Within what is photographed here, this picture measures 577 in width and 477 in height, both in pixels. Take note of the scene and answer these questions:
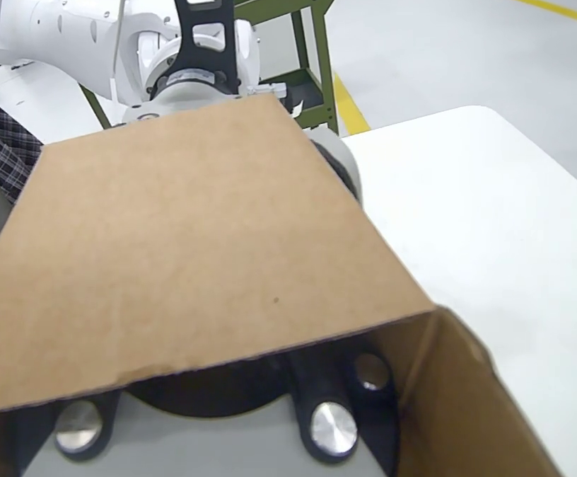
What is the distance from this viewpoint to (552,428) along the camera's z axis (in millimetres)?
265

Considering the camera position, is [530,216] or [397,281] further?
[530,216]

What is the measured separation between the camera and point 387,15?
2.289 metres

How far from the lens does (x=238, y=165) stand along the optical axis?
0.095m

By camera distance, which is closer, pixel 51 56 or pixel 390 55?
pixel 51 56

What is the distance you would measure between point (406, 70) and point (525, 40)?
0.585 meters

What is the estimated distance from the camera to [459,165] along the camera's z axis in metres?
0.448

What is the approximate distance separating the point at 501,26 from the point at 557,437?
2.274 meters

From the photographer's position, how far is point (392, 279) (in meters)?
0.070

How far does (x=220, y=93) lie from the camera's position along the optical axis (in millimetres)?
190

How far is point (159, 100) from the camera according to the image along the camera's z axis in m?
0.180

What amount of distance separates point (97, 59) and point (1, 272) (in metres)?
0.285

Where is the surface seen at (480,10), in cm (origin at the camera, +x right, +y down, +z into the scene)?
(119.3, -138.7, 203.9)

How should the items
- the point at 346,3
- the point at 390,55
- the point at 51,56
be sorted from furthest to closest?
1. the point at 346,3
2. the point at 390,55
3. the point at 51,56

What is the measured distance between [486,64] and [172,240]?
2.009m

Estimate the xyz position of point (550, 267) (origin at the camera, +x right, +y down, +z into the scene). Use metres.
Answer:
(0.234, 0.025, 0.339)

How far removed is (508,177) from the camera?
0.415 metres

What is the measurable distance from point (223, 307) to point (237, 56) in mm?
201

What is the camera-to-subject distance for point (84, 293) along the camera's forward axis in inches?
2.61

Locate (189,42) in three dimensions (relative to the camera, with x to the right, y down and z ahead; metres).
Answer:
(-0.060, -0.122, 0.188)

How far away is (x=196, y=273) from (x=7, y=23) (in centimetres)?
41.3

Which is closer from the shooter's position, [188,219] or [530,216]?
[188,219]

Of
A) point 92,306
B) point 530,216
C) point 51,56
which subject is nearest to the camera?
point 92,306
